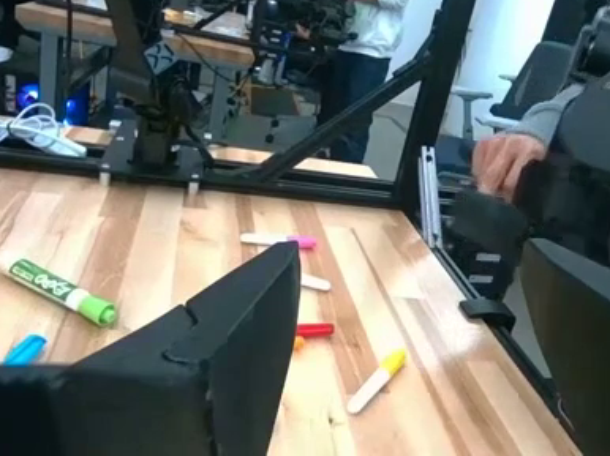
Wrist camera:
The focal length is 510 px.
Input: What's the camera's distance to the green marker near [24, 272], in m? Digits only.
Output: 0.425
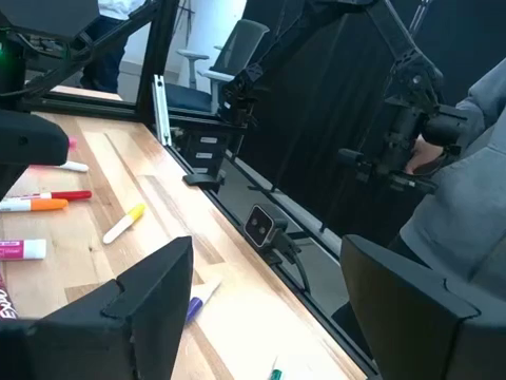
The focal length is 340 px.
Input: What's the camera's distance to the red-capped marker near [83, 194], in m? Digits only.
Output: 0.423
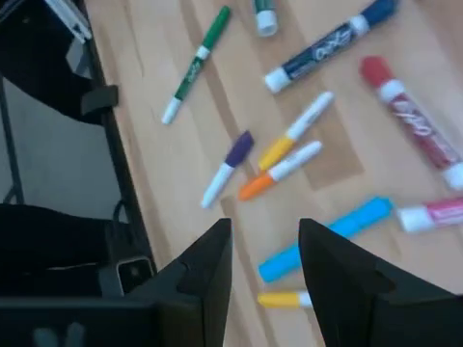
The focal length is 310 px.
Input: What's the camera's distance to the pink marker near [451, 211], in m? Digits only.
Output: 0.218
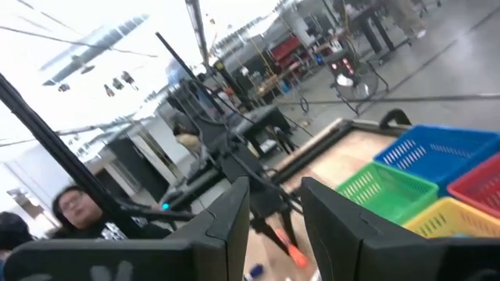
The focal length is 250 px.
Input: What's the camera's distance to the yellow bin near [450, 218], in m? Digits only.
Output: 0.303
